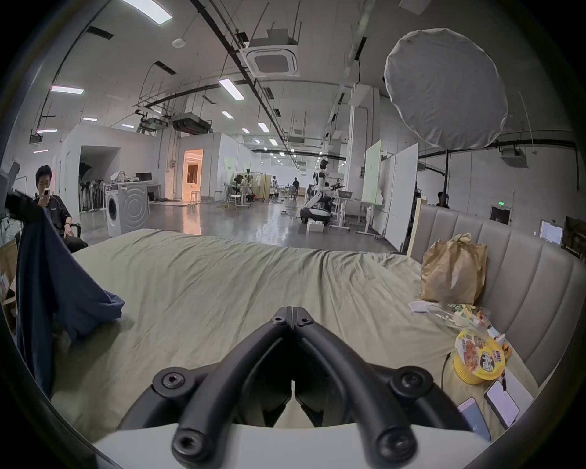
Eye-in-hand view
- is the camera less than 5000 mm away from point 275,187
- no
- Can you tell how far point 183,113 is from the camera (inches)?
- 177.9 in
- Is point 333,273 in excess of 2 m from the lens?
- no
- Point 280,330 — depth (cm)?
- 8.3 cm
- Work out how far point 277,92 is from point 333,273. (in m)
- 7.285 m
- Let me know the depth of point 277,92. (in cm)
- 524.5 cm
